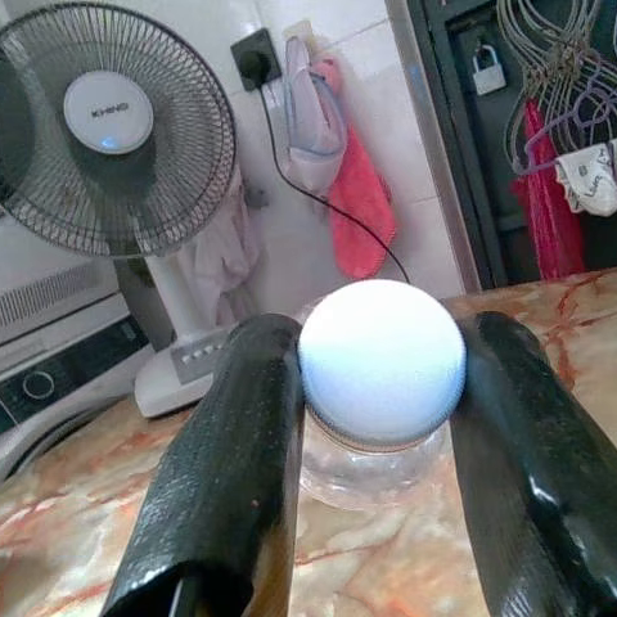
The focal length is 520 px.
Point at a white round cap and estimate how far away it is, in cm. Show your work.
Pixel: (382, 356)
Opposite edges: (371, 280), (395, 447)
Size in the image = sqrt((395 - 371)**2 + (447 - 280)**2) = 169 px
True size ~ 2.9 cm
Distance from the camera = focal length * true size / size in the image = 520 * 2.9 / 169 = 8.9 cm
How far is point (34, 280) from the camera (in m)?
0.938
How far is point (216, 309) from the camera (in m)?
1.020
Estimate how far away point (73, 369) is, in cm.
96.6
